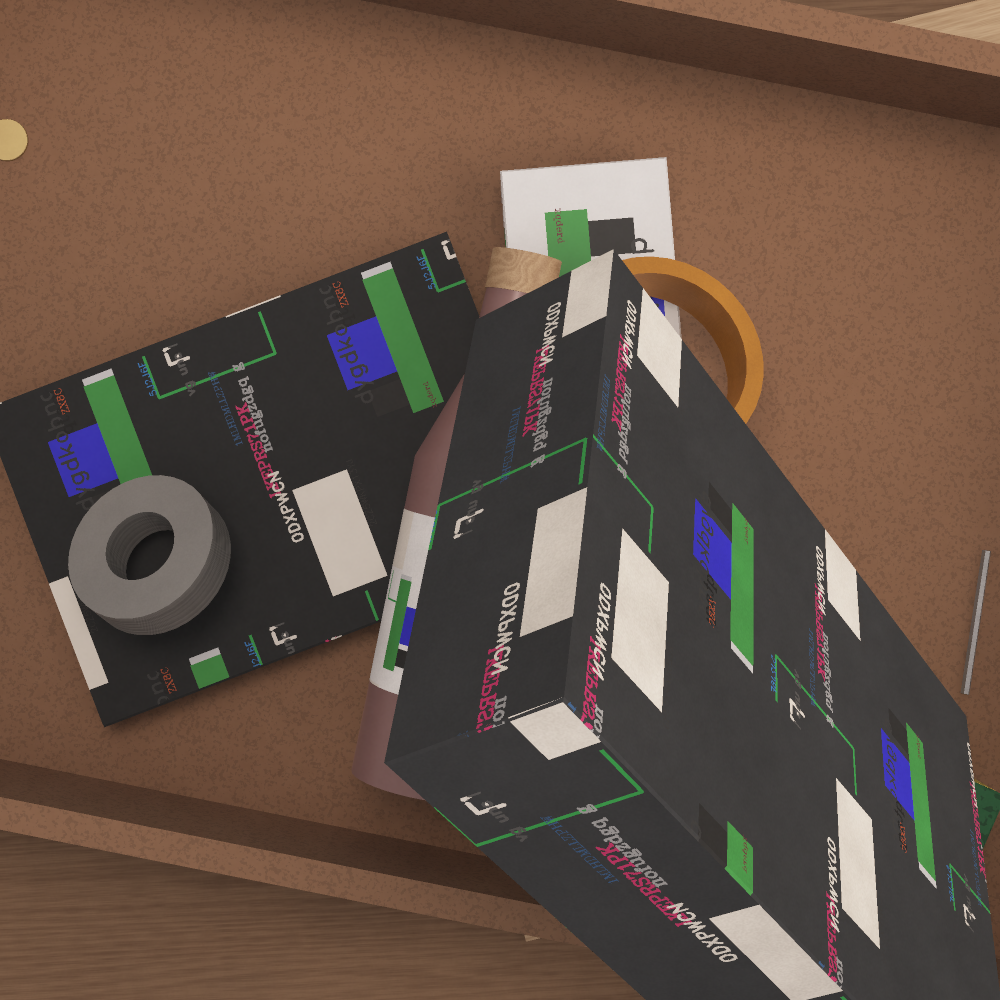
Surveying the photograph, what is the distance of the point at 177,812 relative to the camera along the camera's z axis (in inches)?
27.79

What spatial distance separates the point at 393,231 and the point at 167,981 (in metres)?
0.361

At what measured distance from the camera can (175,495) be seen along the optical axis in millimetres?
698

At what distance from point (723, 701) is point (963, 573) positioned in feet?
1.002

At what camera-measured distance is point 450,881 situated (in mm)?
680

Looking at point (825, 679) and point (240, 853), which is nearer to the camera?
point (825, 679)

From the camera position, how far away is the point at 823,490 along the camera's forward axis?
742 mm

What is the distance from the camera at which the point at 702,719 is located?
0.459 m

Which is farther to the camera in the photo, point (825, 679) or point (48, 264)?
point (48, 264)

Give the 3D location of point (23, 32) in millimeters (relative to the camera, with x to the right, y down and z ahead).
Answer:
(-219, -214, 743)

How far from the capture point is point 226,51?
2.437 ft

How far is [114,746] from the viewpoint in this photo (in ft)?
2.434

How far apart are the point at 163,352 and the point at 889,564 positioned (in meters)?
0.343

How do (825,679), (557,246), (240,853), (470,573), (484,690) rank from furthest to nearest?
(557,246), (240,853), (825,679), (470,573), (484,690)

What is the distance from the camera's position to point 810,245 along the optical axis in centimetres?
74.3

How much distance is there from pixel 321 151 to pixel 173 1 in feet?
0.317

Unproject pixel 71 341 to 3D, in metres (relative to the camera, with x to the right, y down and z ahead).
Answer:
(-0.196, -0.073, 0.742)
